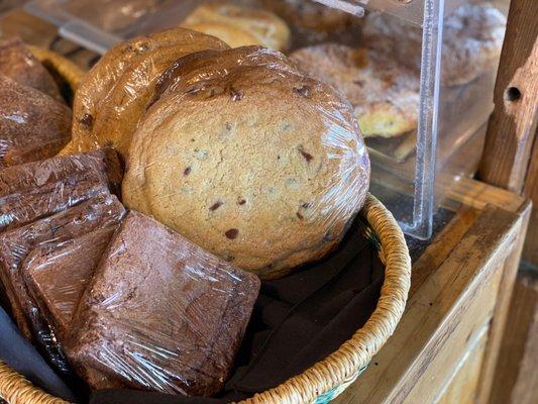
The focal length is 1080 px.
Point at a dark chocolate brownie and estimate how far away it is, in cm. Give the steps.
Pixel: (163, 312)
Edges: (86, 290), (241, 334)
Apparent span = sqrt((241 - 86)**2 + (334 - 290)**2) = 161 px
Physical span ~ 7.1 cm
Depth = focal length * physical span / apparent span = 1080 * 7.1 / 161 = 47.6 cm
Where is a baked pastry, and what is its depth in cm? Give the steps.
Pixel: (251, 167)
Edges: (130, 150), (366, 181)
Apparent span = sqrt((366 - 130)**2 + (181 - 150)**2) = 238 px
Physical span ~ 11.2 cm
Depth = focal length * physical span / apparent span = 1080 * 11.2 / 238 = 50.8 cm
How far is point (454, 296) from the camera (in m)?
0.56
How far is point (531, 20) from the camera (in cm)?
56.7
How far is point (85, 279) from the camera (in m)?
0.47
